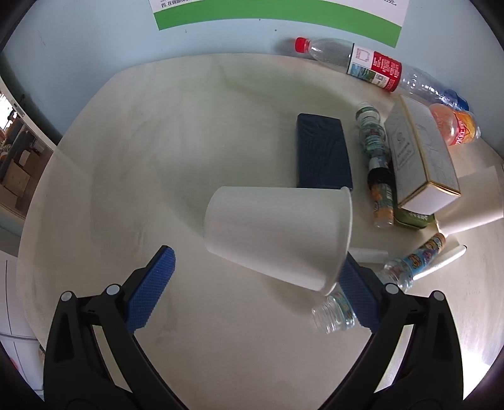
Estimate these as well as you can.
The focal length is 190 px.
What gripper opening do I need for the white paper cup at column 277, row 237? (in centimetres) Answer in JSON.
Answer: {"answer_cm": 5.7}
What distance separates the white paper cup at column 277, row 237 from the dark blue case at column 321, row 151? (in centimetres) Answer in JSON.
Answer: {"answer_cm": 10.4}
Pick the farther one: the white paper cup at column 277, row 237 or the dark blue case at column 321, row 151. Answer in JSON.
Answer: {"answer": "dark blue case"}
